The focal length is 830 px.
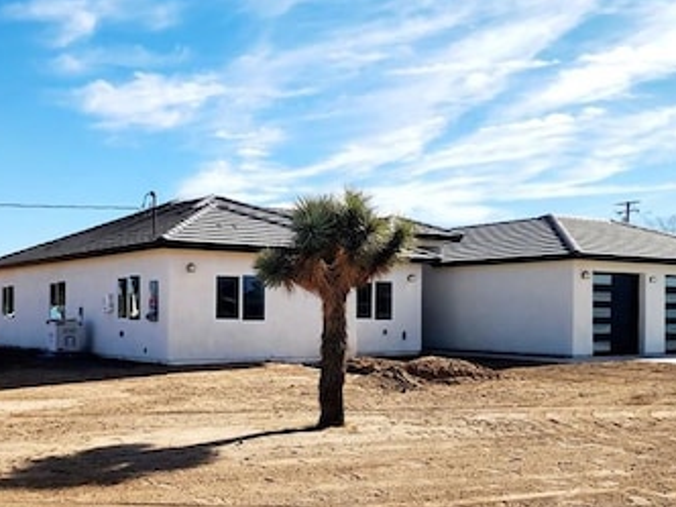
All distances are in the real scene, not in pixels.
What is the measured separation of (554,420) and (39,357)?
16.5 meters

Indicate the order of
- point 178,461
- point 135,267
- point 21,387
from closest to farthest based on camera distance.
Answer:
point 178,461
point 21,387
point 135,267

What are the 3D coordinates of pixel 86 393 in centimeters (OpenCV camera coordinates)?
(-478, 267, 1522)

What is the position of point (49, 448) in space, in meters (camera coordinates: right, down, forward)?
(-3.50, 2.38, 9.63)

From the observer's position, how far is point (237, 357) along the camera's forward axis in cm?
2124

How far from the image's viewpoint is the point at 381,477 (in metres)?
8.47

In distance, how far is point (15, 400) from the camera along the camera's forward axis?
47.4 ft

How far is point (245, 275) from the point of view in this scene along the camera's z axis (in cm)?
2155

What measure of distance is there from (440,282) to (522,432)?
16.7 metres

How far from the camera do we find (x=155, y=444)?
10.1m

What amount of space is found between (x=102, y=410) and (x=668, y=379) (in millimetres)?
12625

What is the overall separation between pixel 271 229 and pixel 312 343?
3334 mm

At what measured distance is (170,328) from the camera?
20.0 meters

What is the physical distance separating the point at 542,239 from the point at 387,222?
50.1ft

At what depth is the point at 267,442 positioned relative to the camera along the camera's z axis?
1043cm

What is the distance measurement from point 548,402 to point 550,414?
5.53ft

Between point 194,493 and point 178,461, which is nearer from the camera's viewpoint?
point 194,493

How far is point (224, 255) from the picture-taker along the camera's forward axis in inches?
830

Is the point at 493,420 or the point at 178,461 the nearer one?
the point at 178,461

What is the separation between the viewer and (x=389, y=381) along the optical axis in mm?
17551

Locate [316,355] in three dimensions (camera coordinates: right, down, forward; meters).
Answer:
(-0.60, 2.82, 22.80)

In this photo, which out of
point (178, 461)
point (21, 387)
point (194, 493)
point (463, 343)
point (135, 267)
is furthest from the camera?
point (463, 343)

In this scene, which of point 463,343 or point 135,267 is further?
point 463,343
